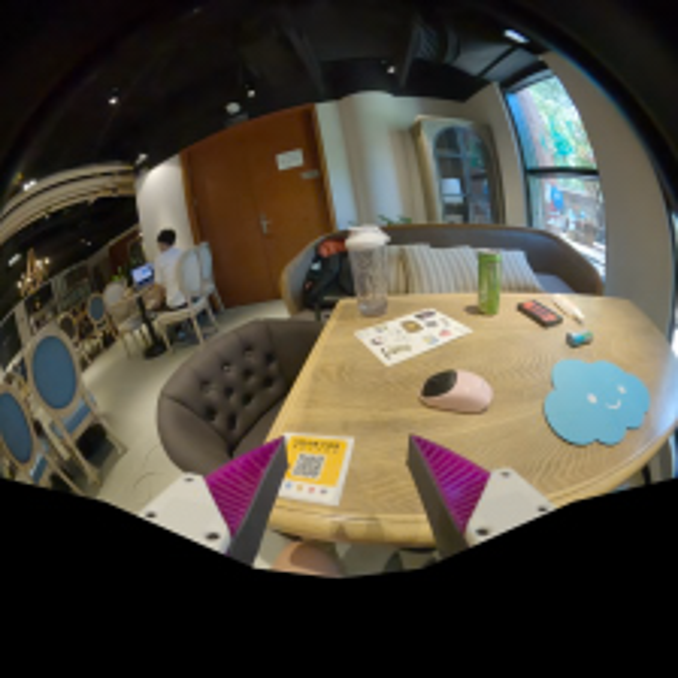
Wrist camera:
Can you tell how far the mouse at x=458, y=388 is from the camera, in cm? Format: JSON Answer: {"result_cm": 33.2}
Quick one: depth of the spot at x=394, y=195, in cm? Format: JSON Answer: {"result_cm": 256.9}
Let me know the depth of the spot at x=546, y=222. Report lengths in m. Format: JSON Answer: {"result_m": 1.672}
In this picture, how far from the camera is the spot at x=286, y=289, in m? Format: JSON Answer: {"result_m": 1.369}
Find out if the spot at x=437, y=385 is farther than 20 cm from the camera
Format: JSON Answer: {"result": true}
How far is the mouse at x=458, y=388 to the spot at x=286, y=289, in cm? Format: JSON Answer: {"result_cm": 117.6}
